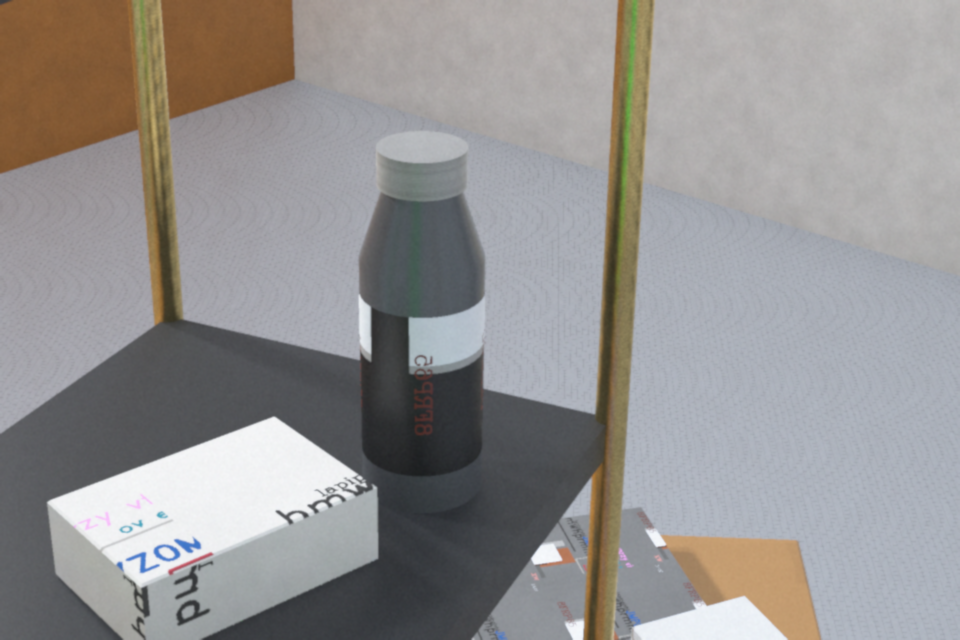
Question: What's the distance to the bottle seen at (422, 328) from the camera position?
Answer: around 20.8 inches

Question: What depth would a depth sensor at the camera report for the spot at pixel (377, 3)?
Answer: around 151.4 inches

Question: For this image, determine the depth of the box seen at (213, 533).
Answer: around 19.5 inches

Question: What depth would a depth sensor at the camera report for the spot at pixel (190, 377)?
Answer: around 25.5 inches

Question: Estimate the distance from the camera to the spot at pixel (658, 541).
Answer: around 38.2 inches

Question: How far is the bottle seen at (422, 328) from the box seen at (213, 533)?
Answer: around 3.7 inches

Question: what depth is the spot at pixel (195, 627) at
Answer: around 19.4 inches

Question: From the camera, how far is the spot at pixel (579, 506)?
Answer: around 92.6 inches

